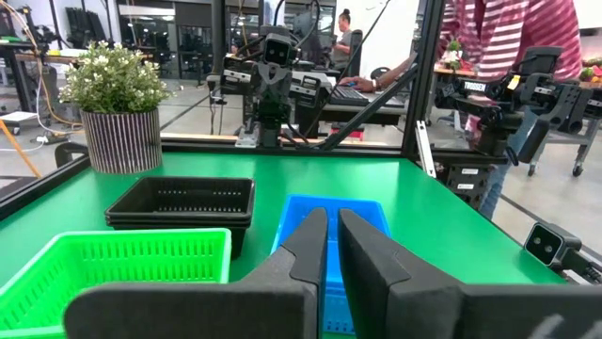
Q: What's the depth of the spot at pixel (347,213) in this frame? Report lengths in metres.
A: 0.101 m
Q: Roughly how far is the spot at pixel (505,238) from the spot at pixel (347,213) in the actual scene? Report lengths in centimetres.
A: 45.4 cm
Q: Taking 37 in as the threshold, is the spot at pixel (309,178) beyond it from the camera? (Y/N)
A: N
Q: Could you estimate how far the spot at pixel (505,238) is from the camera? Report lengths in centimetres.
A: 44.5 cm
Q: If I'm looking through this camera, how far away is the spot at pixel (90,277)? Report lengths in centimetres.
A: 28.7 cm
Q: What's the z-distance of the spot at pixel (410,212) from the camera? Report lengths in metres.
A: 0.513 m
